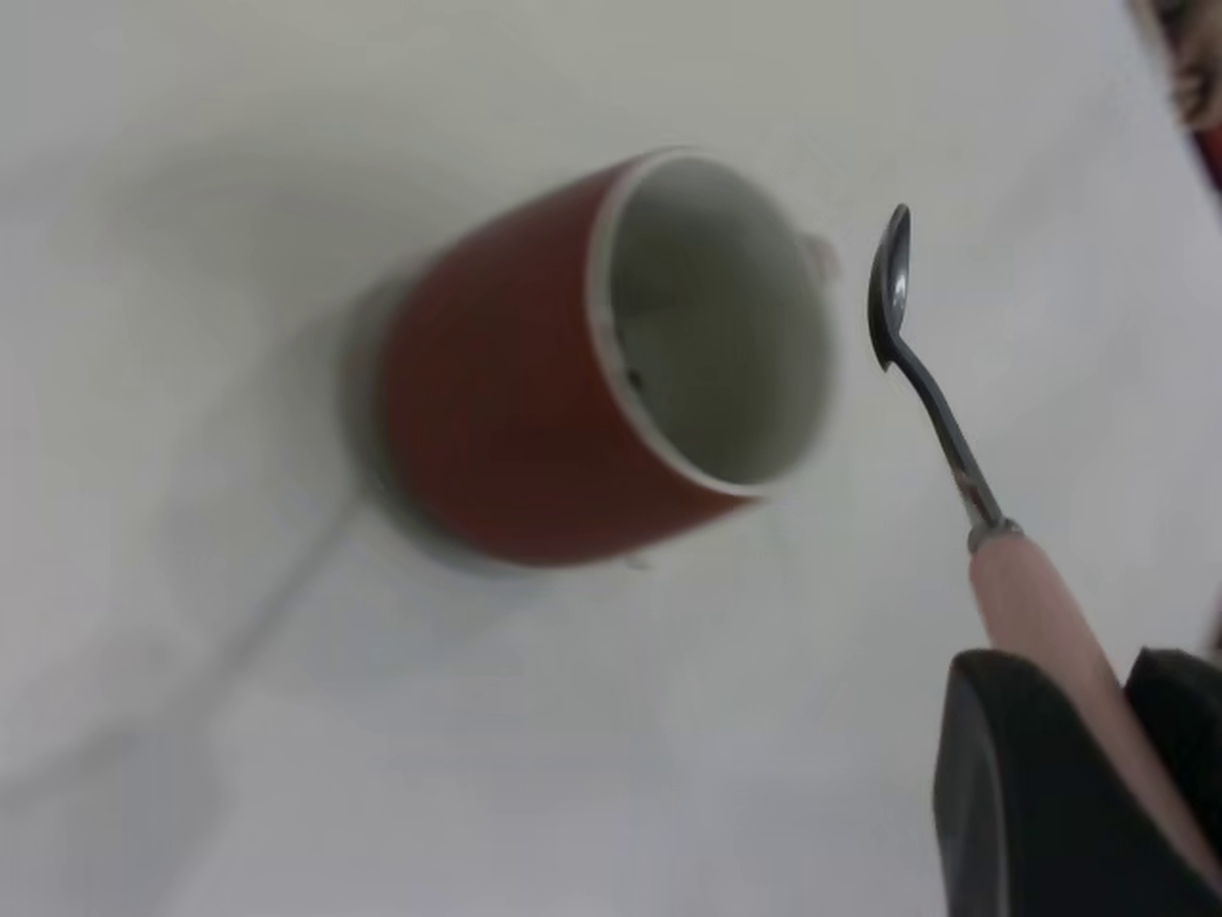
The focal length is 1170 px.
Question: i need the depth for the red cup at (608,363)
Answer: ~23 centimetres

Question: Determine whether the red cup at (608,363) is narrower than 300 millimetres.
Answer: yes

